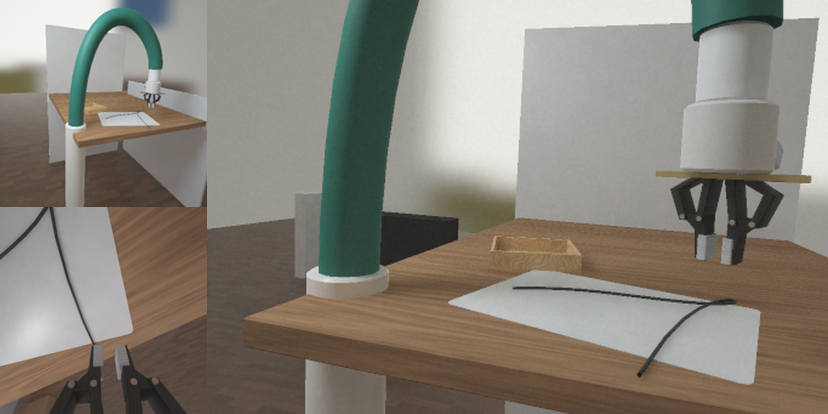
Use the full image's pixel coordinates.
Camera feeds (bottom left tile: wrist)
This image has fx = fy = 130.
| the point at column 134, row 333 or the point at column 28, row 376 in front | the point at column 134, row 333 |
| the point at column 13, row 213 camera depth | 0.127 m |
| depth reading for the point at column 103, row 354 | 0.242 m |
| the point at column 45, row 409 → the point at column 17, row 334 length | 1.750 m |
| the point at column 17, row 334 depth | 0.206 m |
